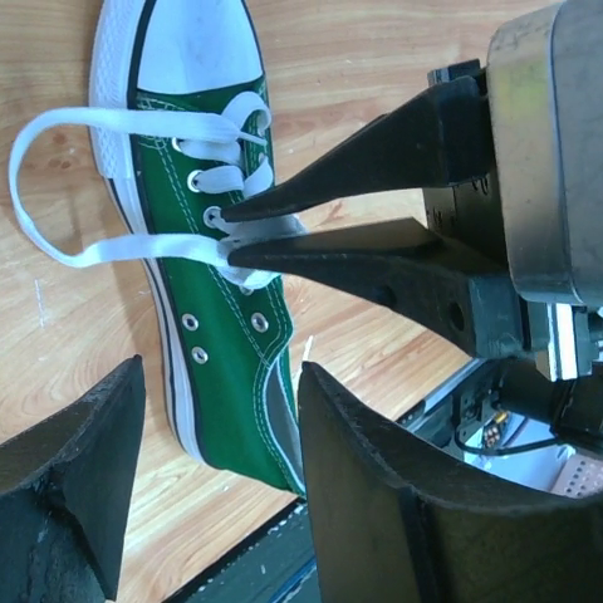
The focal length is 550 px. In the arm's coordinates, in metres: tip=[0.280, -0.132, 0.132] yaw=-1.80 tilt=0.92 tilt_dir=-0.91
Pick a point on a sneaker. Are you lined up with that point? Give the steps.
Sneaker: pixel (177, 116)
Going straight down, the gripper lands at: (42, 295)
Error right in the image ≈ 0.044 m
Error up in the image ≈ 0.077 m
Image right, in the arm's axes = (cos(yaw), sin(yaw)) = (cos(-1.80), sin(-1.80)) = (-0.227, -0.974)
Image up, in the arm's axes = (-sin(yaw), cos(yaw)) = (0.974, -0.227)
Move = error right × image right + error up × image up = 0.044 × (-0.227, -0.974) + 0.077 × (0.974, -0.227) = (0.065, -0.060) m
Goal = tip + move = (0.280, -0.132) + (0.065, -0.060) = (0.345, -0.192) m
Distance to move = √(0.065² + (-0.060)²) = 0.088 m
Lined up (within 0.02 m)? 0.088 ≥ 0.02, so no
